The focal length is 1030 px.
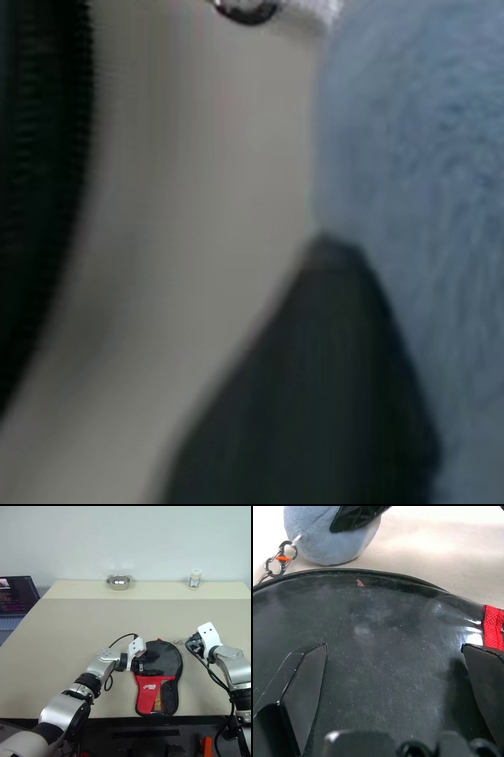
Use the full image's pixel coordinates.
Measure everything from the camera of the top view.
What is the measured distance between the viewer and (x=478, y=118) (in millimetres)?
71

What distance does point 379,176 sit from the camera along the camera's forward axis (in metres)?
0.077

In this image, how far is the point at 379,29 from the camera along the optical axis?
0.082m

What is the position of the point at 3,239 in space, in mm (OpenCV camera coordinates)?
(-25, -2, 114)

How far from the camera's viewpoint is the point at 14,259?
11.4 cm

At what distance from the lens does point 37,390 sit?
12.4cm

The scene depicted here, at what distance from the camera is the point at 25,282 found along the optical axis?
0.380 feet

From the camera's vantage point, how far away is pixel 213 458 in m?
0.066

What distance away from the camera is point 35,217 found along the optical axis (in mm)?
116

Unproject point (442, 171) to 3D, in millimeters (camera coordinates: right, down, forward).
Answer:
(13, -6, 72)

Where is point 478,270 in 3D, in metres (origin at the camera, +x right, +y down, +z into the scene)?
(0.015, 0.001, 0.069)

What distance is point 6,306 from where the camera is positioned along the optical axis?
4.49 inches
